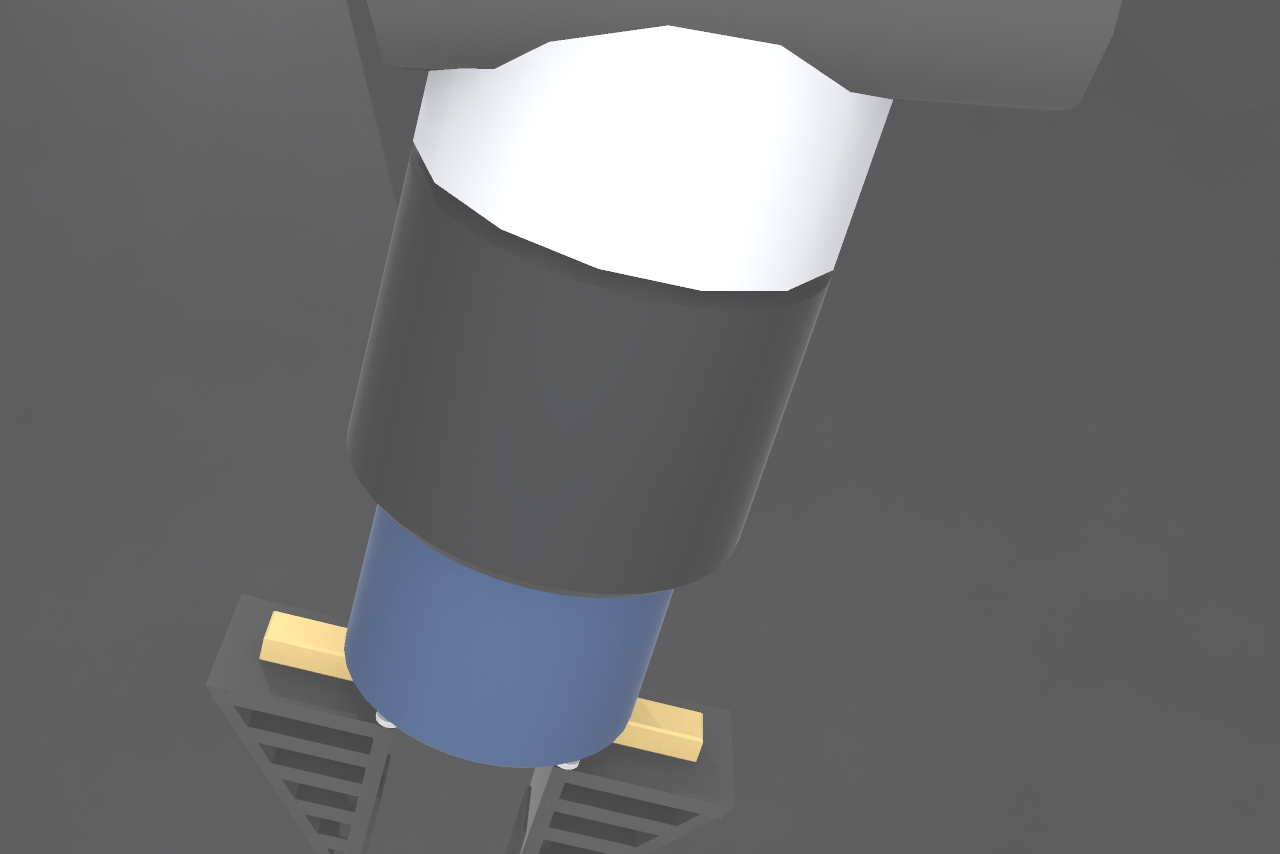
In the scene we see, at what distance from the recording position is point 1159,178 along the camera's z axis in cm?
76.3

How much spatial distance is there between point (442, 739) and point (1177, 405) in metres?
0.45

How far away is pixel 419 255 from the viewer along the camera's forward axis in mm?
297

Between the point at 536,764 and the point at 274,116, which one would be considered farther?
the point at 274,116

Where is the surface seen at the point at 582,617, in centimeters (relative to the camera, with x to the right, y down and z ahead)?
(-1.0, 3.3, 32.1)

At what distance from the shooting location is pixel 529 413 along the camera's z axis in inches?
11.49

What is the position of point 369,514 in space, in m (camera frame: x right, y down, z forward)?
(-0.100, 0.032, 0.679)

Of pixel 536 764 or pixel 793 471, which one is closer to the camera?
pixel 536 764

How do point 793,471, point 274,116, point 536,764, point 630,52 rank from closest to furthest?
point 630,52
point 536,764
point 793,471
point 274,116

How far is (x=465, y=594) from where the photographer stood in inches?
12.55

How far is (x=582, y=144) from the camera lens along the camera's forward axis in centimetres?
27.2

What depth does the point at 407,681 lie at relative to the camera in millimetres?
331

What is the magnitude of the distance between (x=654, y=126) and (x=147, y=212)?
1.707 feet

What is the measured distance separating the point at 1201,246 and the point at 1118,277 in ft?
0.13

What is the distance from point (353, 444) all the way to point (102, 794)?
1.155ft

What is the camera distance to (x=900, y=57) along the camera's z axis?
26.5cm

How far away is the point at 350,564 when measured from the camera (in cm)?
66.9

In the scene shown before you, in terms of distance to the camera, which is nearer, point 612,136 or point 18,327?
point 612,136

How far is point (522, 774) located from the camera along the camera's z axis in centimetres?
63.0

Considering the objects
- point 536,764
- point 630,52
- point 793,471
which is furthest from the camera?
point 793,471

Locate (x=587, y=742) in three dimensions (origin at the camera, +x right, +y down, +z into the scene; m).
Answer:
(-0.010, 0.058, 0.340)
